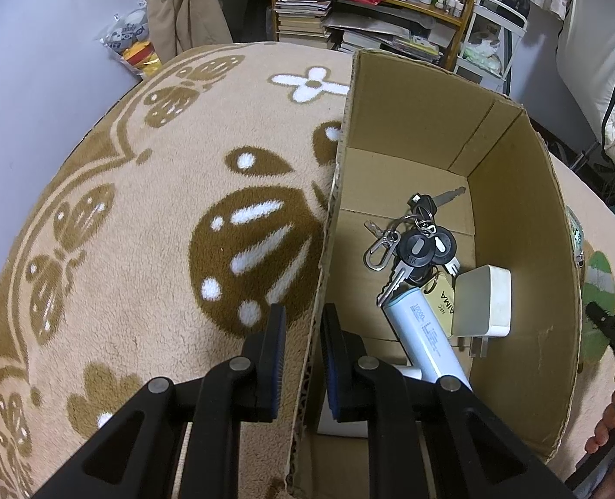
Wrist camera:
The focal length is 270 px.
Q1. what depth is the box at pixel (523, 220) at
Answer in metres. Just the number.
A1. 0.147

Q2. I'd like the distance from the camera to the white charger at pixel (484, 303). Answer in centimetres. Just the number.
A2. 15.2

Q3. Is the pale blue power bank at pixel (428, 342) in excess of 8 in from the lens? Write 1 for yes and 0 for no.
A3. 0

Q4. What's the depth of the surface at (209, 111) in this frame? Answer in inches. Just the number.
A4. 10.7

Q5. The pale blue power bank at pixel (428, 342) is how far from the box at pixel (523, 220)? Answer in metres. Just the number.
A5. 0.113

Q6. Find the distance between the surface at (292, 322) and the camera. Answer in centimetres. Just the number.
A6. 18.6

